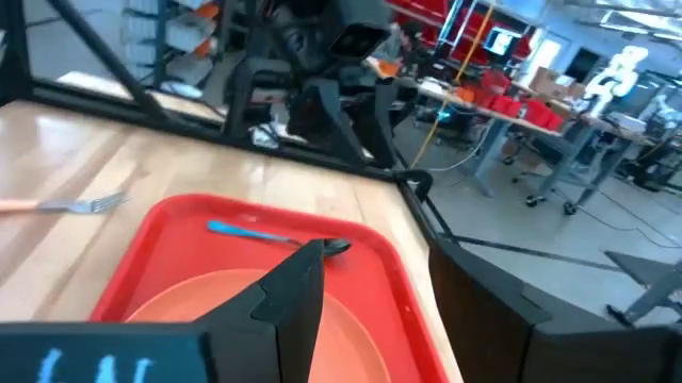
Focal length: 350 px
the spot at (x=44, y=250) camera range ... 0.36 m
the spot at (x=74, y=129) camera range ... 0.56 m
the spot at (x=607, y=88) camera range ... 2.93 m
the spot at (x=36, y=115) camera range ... 0.56 m
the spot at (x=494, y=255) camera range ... 2.47 m
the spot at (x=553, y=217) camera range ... 3.49 m
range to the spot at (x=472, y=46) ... 4.19 m
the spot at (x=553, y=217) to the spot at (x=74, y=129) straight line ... 3.93 m
